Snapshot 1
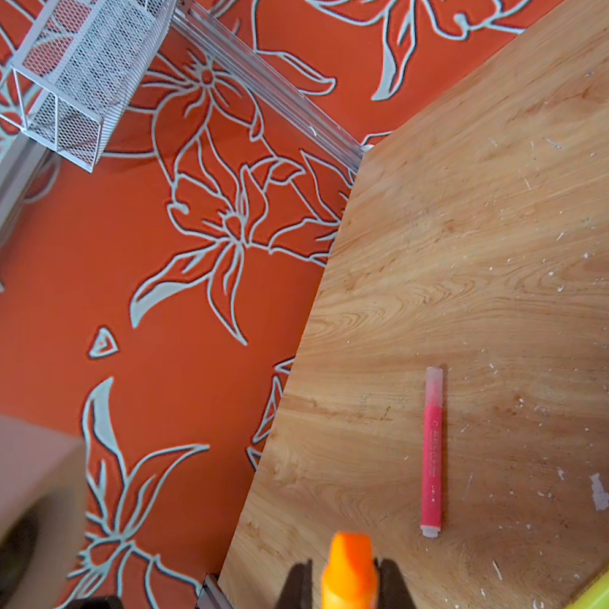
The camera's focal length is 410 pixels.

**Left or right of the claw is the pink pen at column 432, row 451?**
Right.

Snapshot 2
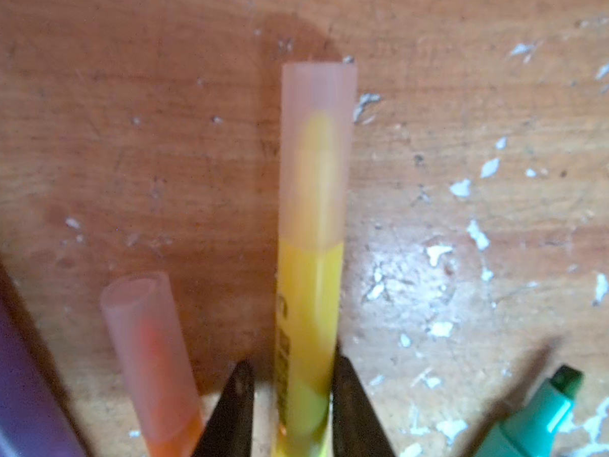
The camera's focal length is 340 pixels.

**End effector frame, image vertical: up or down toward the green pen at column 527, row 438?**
Down.

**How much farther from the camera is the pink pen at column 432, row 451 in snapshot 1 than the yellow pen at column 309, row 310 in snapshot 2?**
26.5cm.

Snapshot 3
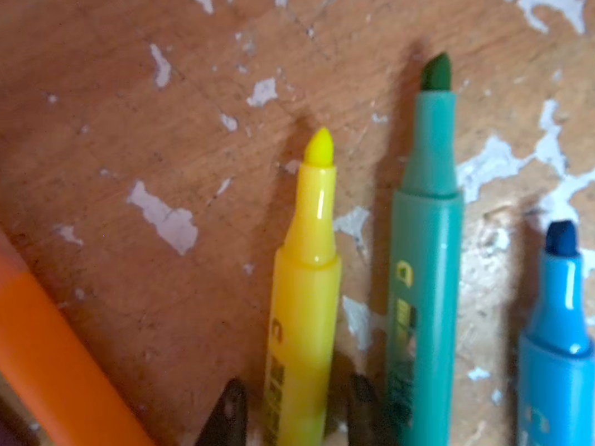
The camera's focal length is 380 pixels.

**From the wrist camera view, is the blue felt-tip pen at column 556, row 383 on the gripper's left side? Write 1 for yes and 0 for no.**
0

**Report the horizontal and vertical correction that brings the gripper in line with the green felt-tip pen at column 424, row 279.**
Right 2.9cm, up 3.6cm.

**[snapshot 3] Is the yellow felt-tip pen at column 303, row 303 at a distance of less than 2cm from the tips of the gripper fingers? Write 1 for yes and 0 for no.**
0

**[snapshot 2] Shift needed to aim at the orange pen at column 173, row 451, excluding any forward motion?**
Left 2.8cm, down 0.7cm.

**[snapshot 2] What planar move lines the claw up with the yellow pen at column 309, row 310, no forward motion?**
Right 0.6cm, up 2.9cm.

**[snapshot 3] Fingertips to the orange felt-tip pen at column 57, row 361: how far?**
Approximately 5.6cm.

